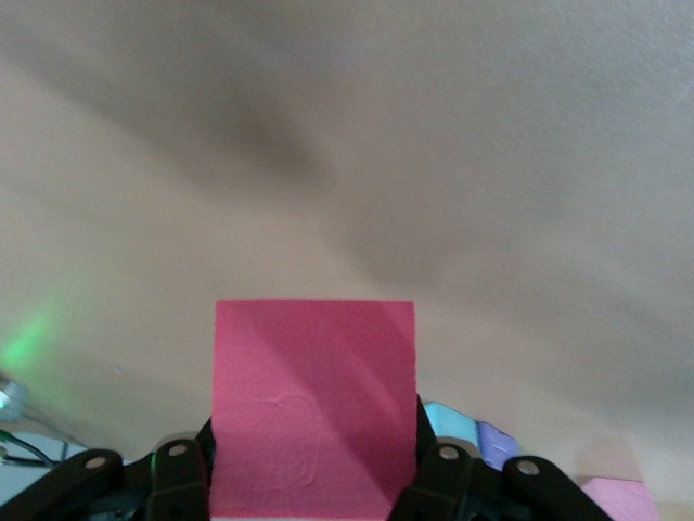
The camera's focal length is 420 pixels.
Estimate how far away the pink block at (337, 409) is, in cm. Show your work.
True size: about 5.8 cm
Edge pixels: (213, 409), (415, 409)
Size in the image = 415 - 213 = 202 px
Depth = focal length * true size / size in the image = 420 * 5.8 / 202 = 12.1 cm
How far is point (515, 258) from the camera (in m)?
0.26
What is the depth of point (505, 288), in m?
0.28
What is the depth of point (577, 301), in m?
0.29
